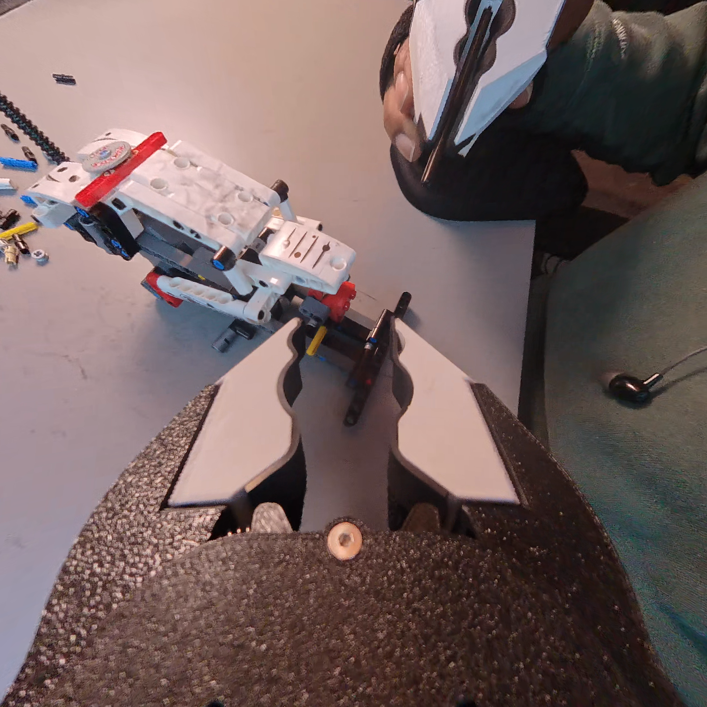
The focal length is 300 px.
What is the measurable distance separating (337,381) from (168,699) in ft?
0.524

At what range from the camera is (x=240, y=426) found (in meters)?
0.079

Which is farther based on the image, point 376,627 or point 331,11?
point 331,11

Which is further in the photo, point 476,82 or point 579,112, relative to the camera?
point 579,112

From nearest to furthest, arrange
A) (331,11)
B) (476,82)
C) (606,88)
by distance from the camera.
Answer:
(476,82) < (606,88) < (331,11)

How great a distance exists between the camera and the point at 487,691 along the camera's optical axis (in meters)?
0.038

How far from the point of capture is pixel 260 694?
0.037 meters

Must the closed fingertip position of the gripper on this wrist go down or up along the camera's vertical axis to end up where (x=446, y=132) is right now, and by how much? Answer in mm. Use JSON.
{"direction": "up", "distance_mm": 83}

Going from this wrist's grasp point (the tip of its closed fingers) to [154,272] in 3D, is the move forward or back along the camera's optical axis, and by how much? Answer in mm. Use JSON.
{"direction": "forward", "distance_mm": 25}

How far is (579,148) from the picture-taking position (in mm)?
299

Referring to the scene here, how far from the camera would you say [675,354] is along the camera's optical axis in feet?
0.470

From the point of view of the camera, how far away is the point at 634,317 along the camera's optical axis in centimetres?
16.8

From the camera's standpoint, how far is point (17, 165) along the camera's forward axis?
230 millimetres

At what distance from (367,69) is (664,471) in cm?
45.9

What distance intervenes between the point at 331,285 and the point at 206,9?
476 mm

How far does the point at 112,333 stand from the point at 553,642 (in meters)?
0.240

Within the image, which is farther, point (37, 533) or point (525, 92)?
point (525, 92)

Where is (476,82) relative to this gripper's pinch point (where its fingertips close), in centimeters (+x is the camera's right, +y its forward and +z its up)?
(5.1, -3.0, 9.8)

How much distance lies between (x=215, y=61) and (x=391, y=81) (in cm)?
27.3

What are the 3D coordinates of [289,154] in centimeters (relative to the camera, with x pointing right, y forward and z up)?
(-6.0, 27.5, 18.4)

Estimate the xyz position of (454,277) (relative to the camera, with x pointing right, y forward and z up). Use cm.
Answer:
(8.1, 23.9, 6.1)

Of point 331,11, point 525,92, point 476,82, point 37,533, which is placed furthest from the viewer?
point 331,11

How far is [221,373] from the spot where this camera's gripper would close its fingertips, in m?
0.094

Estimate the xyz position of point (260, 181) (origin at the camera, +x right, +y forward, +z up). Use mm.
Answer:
(-80, 257, 149)

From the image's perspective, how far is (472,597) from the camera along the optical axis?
4.5cm

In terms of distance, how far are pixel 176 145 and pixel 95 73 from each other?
28.3 cm

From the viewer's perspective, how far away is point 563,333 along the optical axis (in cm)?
20.3
